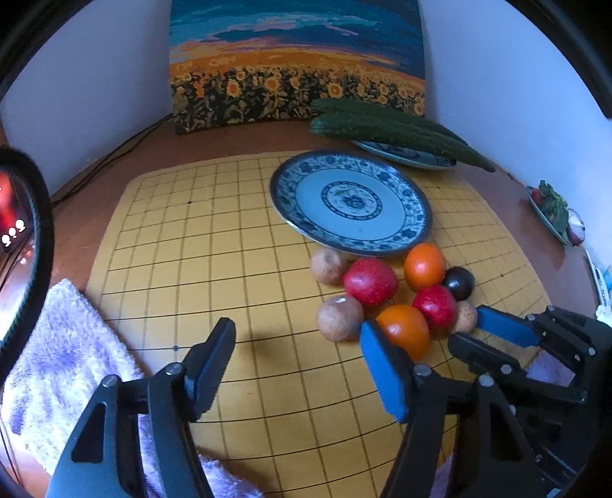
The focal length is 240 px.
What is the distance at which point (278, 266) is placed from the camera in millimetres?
162

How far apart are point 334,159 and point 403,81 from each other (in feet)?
1.043

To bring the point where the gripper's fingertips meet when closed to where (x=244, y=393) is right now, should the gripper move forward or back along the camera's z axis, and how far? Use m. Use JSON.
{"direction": "back", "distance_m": 0.021}

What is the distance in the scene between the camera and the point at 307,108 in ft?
1.113

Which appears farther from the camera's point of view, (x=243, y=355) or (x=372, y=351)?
(x=243, y=355)

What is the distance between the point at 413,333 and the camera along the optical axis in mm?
106

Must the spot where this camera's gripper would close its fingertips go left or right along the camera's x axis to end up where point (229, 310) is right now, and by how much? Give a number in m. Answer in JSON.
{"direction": "left", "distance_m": 0.041}

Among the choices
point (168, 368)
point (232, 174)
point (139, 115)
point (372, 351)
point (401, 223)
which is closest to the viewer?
point (168, 368)

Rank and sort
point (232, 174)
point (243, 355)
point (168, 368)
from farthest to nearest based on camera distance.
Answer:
1. point (232, 174)
2. point (243, 355)
3. point (168, 368)

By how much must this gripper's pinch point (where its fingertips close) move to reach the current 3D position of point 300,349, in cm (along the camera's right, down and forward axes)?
(0.3, 1.6, -0.3)

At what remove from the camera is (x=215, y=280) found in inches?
5.98

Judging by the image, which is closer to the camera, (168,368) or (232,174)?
(168,368)

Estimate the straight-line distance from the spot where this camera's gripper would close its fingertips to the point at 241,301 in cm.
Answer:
3.8

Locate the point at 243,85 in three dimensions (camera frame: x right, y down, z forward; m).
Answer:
(-0.085, -0.281, 0.292)

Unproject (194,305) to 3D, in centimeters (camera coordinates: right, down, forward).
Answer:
(-6.6, 2.9, 14.0)

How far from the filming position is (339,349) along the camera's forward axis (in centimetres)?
12.8

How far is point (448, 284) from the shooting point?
13.7 centimetres

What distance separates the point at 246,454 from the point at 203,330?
0.077m

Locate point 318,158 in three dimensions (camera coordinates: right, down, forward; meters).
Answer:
(0.024, -0.111, 0.236)

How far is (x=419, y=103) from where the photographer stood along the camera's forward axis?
365mm

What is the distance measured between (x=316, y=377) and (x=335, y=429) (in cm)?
3.2

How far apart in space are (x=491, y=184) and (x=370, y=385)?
0.414 metres

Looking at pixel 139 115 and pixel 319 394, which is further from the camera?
pixel 139 115

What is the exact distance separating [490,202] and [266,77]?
15.84 inches

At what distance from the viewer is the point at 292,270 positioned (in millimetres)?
161

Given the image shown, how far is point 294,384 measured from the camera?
0.377 ft

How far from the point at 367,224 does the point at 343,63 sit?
338 mm
